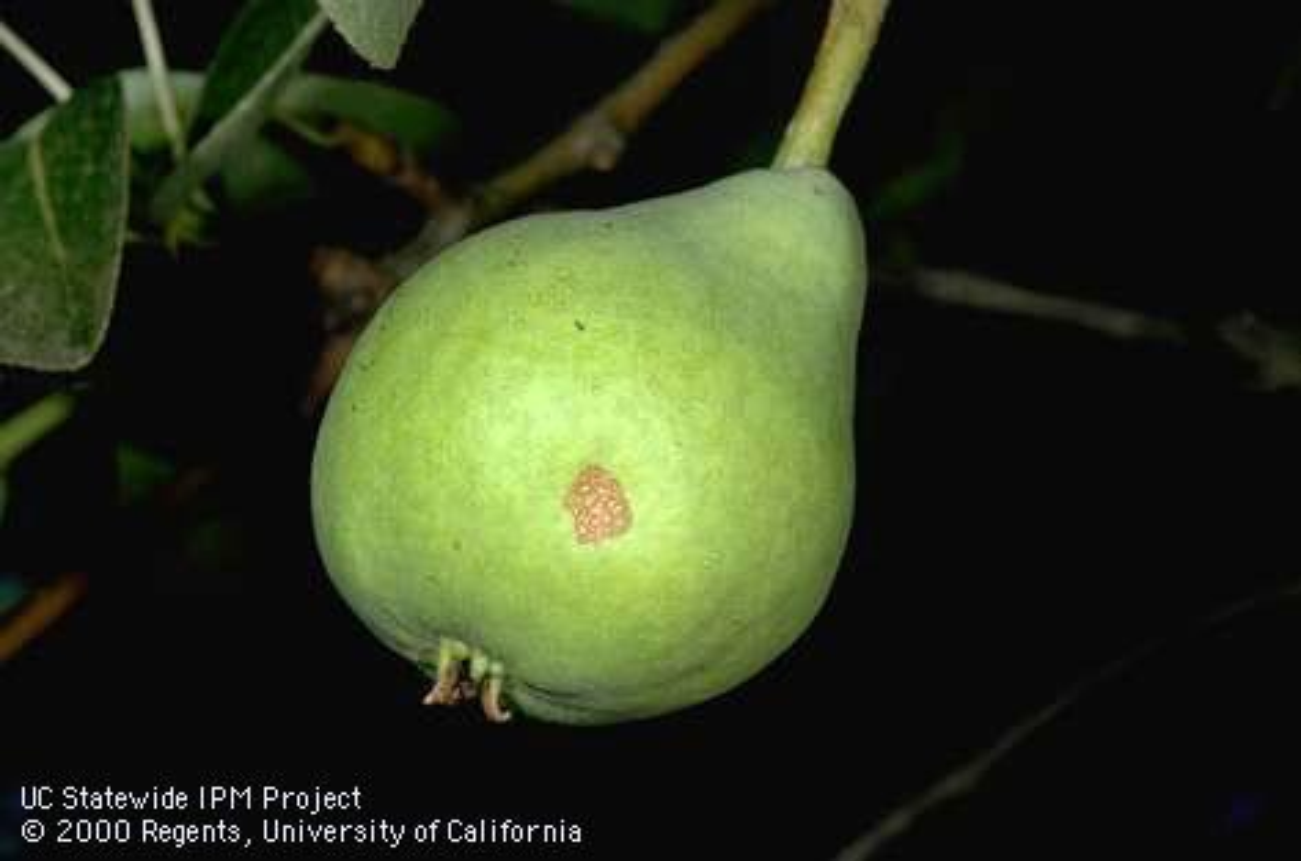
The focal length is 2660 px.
proximity winner the brown scar on fruit vs the branch located at (1041, 306):
brown scar on fruit
the green pear distance from lens (centimetres):
25.5
estimated width of the green pear (centimetres):
5.1
